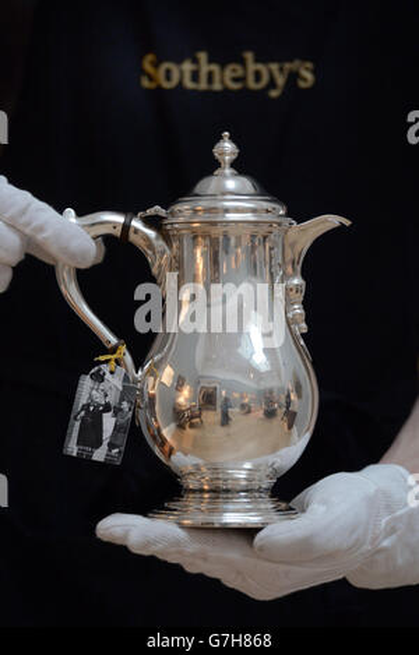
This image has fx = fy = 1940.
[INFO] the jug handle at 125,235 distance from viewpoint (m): 1.2
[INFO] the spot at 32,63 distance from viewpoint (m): 1.5
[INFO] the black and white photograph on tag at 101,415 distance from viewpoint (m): 1.2
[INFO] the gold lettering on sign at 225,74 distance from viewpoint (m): 1.5
